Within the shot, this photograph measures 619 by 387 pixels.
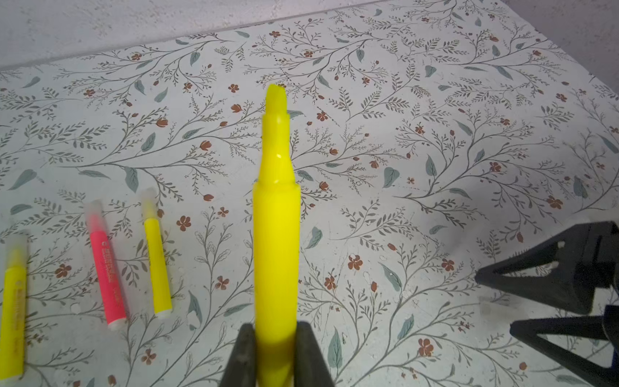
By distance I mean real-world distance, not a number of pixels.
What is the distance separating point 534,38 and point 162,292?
738 millimetres

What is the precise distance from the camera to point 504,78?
0.46 meters

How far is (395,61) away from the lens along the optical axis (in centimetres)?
44.6

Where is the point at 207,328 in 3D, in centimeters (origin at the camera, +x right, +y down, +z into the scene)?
(-10.0, 12.3, 22.4)

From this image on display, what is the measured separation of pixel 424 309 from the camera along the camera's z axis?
26.7cm

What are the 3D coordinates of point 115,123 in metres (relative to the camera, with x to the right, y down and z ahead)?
(-0.271, -0.092, 0.308)

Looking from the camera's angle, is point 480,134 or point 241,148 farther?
point 480,134

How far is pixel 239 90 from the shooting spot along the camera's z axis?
1.203 feet

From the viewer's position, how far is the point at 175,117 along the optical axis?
328 millimetres

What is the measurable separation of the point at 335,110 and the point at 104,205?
1.075 ft

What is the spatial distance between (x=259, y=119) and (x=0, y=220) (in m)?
0.33

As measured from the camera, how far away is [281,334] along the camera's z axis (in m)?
0.08

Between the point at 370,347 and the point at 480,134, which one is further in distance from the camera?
the point at 480,134

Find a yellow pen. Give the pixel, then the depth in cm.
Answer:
(275,224), 6.9 cm

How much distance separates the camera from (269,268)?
0.07 meters

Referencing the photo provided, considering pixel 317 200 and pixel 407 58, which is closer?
pixel 317 200

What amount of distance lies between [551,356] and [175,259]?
1.108 feet

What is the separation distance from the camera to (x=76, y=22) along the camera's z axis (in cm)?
35.1
